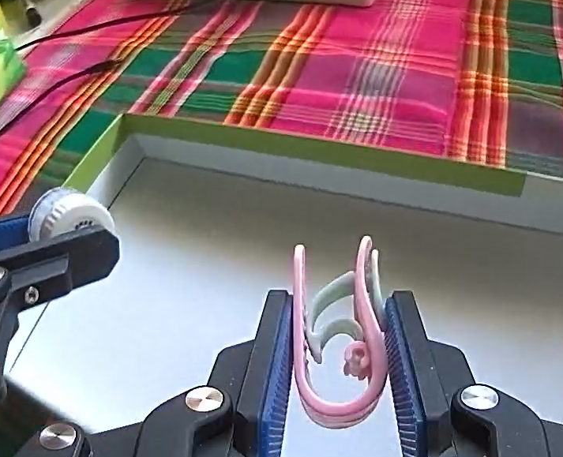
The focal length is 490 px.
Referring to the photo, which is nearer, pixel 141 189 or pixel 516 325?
pixel 516 325

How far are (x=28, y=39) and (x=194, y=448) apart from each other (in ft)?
1.599

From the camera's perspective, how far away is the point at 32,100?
1.125 ft

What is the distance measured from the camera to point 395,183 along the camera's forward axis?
0.682 ft

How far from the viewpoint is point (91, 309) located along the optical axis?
0.712 feet

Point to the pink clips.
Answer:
[339,350]

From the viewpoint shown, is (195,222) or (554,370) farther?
(195,222)

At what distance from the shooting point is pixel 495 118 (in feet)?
0.800

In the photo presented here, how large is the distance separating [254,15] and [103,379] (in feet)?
0.937

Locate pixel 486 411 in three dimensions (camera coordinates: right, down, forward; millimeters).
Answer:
(34, 32, 74)

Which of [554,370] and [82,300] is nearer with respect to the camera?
[554,370]

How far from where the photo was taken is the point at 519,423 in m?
0.069

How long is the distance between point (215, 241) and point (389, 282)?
0.271 feet

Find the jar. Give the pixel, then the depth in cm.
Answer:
(66, 211), 14.7 cm

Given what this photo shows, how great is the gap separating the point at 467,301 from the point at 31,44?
448 millimetres

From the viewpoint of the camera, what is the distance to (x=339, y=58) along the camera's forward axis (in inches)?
11.54

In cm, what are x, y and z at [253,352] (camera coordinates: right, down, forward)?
(-0.6, 2.5, 9.8)

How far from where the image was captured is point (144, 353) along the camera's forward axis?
0.200 m

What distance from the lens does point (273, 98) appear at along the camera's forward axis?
0.282 metres
